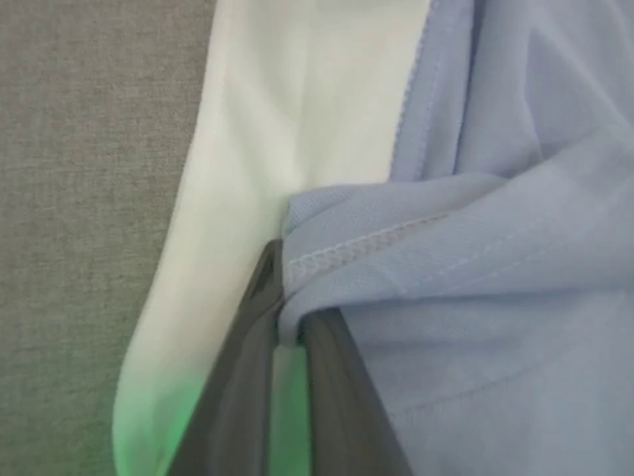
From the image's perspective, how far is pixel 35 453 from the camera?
0.077 meters

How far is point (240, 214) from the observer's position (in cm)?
10.2

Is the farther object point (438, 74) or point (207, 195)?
point (438, 74)

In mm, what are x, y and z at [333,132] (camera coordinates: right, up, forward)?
(5, 38, 116)

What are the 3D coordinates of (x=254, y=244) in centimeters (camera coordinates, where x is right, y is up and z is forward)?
(-2.0, -0.2, 10.0)

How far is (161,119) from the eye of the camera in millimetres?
100

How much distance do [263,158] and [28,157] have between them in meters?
0.075

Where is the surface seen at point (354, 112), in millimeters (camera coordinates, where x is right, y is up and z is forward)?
(13, 46, 119)

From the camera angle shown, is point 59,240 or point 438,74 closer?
point 59,240

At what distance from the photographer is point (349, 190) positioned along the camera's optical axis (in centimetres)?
11.1

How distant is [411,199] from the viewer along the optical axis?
0.371 ft

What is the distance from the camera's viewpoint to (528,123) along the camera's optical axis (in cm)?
13.3

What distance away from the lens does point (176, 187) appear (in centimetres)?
9.7

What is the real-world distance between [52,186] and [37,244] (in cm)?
1.9

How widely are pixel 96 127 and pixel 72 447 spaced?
0.095 m

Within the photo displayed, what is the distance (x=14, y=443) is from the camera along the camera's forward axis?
0.076m

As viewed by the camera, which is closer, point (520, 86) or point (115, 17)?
point (115, 17)

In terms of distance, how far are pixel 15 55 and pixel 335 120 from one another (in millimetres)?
115

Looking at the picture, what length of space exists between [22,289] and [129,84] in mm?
73

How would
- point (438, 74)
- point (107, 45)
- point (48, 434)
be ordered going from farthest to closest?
point (438, 74)
point (107, 45)
point (48, 434)

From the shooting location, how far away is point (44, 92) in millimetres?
93

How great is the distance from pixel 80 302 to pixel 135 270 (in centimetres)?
1.8

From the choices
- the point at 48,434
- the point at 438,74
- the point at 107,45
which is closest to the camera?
the point at 48,434
